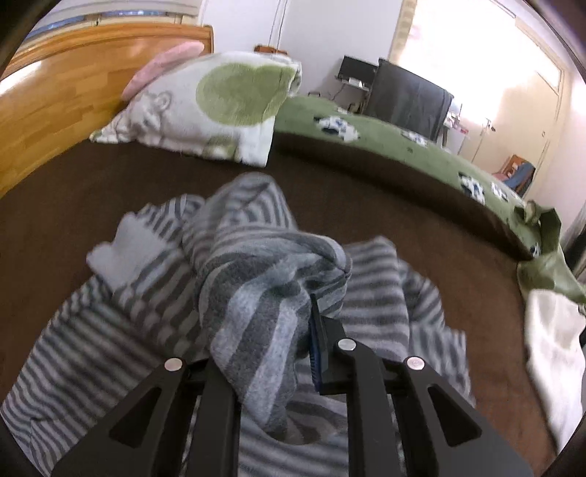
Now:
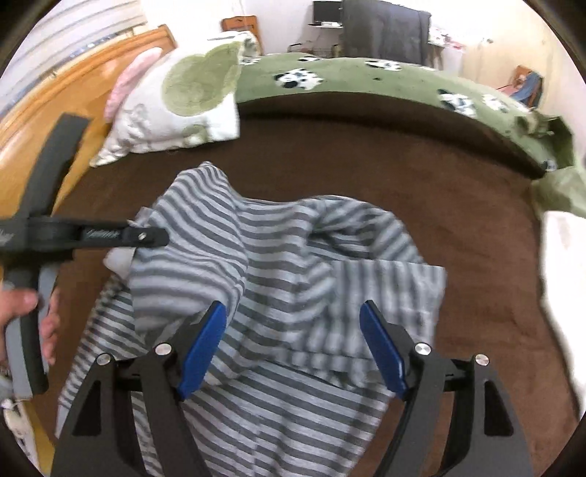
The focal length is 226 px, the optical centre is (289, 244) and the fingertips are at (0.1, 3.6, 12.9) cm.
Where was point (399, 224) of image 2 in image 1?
[437, 292]
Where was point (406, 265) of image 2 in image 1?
[444, 332]
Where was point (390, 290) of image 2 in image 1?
[436, 354]
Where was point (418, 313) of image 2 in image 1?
[456, 375]
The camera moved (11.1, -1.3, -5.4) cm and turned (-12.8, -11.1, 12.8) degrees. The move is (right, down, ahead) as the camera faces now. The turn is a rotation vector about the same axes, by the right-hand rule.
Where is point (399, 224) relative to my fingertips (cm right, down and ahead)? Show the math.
Same point in image 1: (437, 292)
Lens distortion: too large to triangulate
Depth by eye ≈ 27.8 cm
Right of the camera ≈ 14.8 cm
Down from the camera ≈ -2.8 cm
From the fingertips = (right, down, depth) - fingertips = (14.8, -2.8, 27.8) - (0.1, 3.6, 12.9) = (14.7, -6.4, 14.9) cm
Is that point where the fingertips would close? no
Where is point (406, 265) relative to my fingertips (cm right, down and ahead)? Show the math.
Same point in image 1: (444, 332)
Lens distortion: too large to triangulate
Depth by eye ≈ 25.6 cm
Right of the camera ≈ 14.6 cm
Down from the camera ≈ 2.6 cm
From the fingertips = (right, down, depth) - fingertips = (14.6, 2.6, 25.6) - (0.1, 3.6, 12.9) = (14.5, -1.0, 12.7) cm
Is that point where the fingertips would close? no
